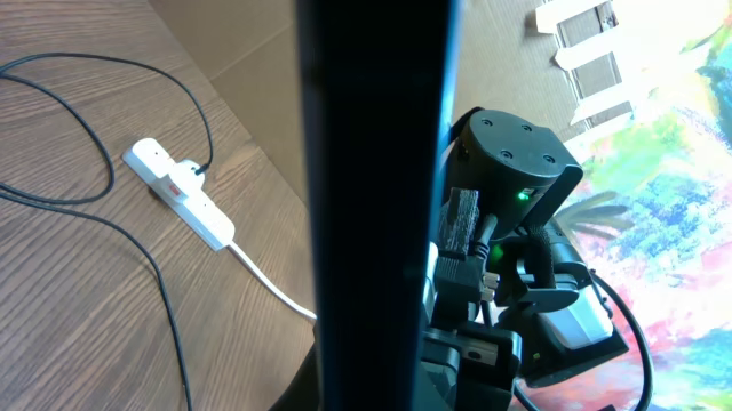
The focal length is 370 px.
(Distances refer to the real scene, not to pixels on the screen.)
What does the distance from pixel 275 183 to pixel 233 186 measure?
6.89 inches

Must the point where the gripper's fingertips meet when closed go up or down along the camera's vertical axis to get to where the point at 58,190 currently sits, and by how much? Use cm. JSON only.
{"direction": "up", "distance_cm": 5.3}

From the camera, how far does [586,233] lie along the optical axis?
3.582ft

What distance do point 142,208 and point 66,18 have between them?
32.8cm

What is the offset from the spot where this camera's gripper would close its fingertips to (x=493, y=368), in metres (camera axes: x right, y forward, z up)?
(0.061, 0.081, -0.044)

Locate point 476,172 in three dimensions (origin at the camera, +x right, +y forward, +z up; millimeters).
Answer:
(57, 193, 17)

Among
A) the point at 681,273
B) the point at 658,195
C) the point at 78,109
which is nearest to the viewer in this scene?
the point at 78,109

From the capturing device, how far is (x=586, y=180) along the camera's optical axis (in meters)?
1.008

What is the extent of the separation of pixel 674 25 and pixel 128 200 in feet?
3.753

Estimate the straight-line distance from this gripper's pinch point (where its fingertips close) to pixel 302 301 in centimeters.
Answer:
72.3

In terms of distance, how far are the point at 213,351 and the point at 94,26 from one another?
566 mm

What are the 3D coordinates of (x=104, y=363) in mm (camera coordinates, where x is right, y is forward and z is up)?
(-277, 388, -167)

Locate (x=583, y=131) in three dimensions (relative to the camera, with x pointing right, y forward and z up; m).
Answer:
(0.553, 0.942, 0.190)

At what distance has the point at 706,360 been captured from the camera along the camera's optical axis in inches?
52.71

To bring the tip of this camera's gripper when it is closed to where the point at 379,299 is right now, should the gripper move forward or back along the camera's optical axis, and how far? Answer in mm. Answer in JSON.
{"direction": "back", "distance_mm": 42}

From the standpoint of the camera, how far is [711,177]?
39.43 inches

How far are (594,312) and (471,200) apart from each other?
229 millimetres

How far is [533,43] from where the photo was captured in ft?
2.763

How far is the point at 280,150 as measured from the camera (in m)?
0.953

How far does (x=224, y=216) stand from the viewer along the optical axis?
65.3cm

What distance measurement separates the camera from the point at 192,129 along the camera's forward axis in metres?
0.728

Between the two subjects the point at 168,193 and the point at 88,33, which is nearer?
the point at 168,193

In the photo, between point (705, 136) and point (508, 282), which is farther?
point (705, 136)

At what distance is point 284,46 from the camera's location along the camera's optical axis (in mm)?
838

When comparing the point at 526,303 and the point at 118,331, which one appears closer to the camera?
the point at 526,303

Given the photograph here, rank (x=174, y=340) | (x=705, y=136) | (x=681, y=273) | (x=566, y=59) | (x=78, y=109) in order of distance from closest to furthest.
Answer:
(x=174, y=340) → (x=78, y=109) → (x=566, y=59) → (x=705, y=136) → (x=681, y=273)

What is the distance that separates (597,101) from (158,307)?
3.334 ft
